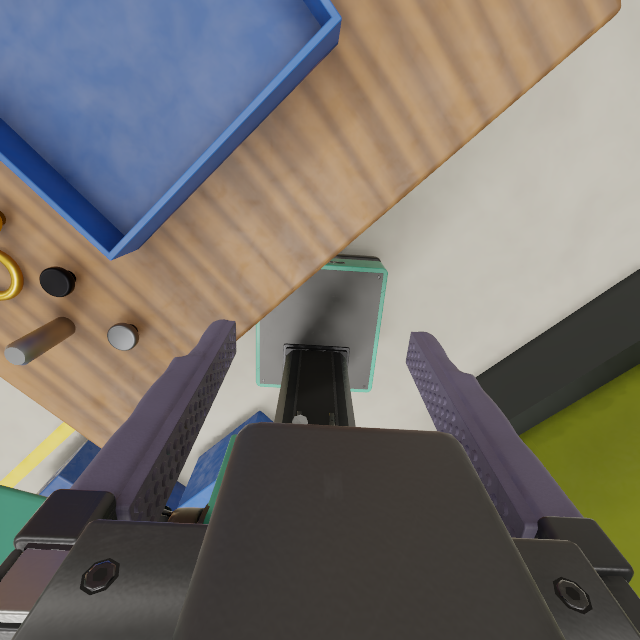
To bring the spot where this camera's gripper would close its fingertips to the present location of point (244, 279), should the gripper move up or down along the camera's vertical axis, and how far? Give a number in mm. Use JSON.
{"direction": "up", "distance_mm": 68}

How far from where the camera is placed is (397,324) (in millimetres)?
1384

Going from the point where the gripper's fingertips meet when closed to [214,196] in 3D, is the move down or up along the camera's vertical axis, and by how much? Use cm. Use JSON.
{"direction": "up", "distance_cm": 17.2}

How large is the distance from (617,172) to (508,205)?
0.357 metres

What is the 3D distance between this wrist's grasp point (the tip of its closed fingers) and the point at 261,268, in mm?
355

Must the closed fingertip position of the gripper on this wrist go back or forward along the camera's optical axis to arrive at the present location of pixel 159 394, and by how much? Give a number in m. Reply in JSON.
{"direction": "back", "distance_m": 0.062}

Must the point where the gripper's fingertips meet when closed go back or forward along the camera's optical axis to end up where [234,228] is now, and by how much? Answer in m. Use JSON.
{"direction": "forward", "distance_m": 0.313}

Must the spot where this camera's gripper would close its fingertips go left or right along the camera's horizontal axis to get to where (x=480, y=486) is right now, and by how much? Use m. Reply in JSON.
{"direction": "right", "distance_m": 0.017}

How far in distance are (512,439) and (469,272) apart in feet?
4.338

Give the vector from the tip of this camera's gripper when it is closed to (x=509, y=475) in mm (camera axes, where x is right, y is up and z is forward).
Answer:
(45, -27, -82)

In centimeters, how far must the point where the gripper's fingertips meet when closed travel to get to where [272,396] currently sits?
139.1

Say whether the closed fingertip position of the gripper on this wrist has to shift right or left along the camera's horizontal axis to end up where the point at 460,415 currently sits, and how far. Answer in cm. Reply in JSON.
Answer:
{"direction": "right", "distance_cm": 4.1}

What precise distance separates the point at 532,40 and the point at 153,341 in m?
0.625

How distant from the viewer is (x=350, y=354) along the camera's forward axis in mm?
1160

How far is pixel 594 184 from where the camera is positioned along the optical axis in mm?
1192

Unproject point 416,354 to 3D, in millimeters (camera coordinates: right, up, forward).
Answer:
(42, -15, 153)

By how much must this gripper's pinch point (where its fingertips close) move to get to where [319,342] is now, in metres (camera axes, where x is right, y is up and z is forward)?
(-0.003, -0.062, 0.975)

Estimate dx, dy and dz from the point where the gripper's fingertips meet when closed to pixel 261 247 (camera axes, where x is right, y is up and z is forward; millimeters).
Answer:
(-82, 111, 323)

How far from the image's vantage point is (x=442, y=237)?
125.8 centimetres

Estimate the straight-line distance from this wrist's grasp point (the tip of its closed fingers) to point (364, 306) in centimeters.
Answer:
94.0
